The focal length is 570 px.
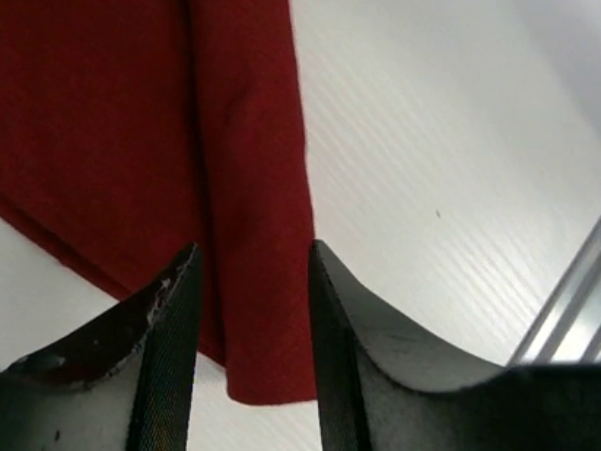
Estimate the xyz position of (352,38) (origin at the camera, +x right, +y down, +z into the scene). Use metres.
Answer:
(0.024, -0.087, 0.263)

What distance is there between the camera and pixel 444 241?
0.973 ft

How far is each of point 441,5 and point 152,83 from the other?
0.16 meters

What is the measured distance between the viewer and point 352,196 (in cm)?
26.8

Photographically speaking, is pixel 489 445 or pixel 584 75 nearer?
pixel 489 445

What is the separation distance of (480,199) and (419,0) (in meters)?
0.11

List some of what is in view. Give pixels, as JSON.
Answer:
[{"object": "narrow band", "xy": [241, 121]}]

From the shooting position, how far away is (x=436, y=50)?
0.29 m

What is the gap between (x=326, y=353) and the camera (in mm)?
107

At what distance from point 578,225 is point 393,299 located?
141mm

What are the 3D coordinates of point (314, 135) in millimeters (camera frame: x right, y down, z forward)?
(6, -41, 255)

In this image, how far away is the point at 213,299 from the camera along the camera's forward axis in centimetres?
23.3

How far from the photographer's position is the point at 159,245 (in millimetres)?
222

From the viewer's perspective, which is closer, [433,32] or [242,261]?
[242,261]

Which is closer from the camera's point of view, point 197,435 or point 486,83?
point 197,435

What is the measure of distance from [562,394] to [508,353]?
309mm

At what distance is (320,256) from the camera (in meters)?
0.14

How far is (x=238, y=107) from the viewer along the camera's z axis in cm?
21.0
